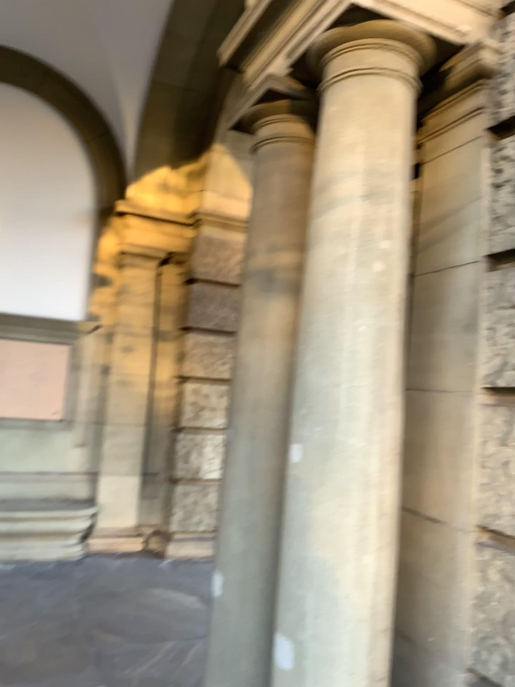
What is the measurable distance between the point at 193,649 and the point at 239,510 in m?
1.66

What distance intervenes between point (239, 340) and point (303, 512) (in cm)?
97

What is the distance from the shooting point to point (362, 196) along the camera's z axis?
2.06 metres

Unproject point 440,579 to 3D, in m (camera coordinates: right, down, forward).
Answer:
(0.71, 0.94, 2.23)

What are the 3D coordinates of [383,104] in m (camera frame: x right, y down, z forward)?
(0.46, -0.84, 2.09)

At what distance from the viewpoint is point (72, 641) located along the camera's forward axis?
3650mm

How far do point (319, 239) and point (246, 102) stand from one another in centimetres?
116

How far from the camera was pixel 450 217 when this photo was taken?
94.1 inches

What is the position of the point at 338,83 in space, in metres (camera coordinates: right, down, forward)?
(0.31, -0.95, 2.18)

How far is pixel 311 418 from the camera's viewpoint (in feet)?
6.78

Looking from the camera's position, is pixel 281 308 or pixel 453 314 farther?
pixel 281 308

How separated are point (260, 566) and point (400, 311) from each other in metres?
1.29

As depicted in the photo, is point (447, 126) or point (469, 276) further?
point (447, 126)

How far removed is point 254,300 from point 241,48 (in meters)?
1.40

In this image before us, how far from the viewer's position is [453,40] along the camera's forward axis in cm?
215

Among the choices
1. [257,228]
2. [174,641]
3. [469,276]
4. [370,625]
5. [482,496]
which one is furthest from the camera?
[174,641]

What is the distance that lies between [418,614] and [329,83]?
2118 millimetres

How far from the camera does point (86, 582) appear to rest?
4750 mm

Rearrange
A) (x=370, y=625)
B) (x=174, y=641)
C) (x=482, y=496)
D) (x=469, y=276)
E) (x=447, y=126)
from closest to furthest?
(x=370, y=625), (x=482, y=496), (x=469, y=276), (x=447, y=126), (x=174, y=641)

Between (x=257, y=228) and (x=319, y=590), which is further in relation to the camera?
(x=257, y=228)

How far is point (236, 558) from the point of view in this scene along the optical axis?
256 centimetres

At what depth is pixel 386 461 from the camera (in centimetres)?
198

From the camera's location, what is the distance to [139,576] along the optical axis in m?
4.94
